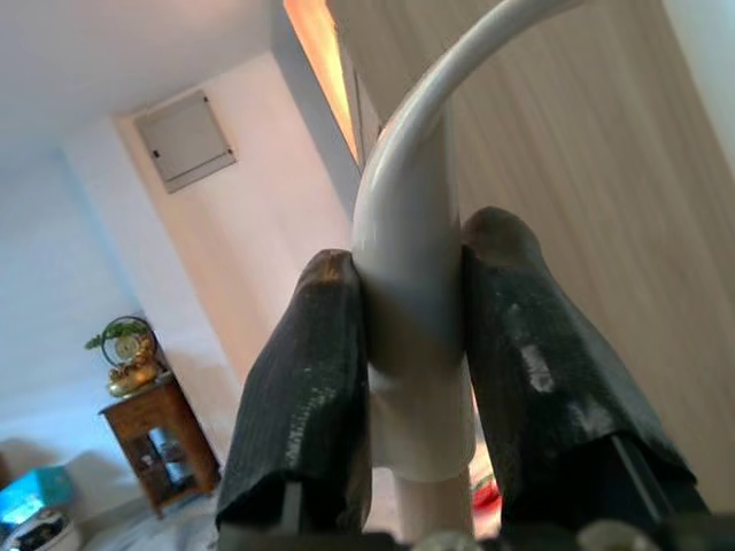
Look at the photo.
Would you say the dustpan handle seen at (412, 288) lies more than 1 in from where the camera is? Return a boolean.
True

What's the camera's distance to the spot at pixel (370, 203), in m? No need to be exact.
Approximately 0.08 m.

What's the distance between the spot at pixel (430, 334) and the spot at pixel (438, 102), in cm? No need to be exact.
Roughly 4 cm.

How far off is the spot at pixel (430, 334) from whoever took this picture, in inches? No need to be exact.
The spot at pixel (430, 334) sits about 3 in away.

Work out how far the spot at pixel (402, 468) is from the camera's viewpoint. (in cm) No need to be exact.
I'd estimate 10 cm.

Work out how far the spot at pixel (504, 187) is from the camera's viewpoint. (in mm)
About 718 mm.

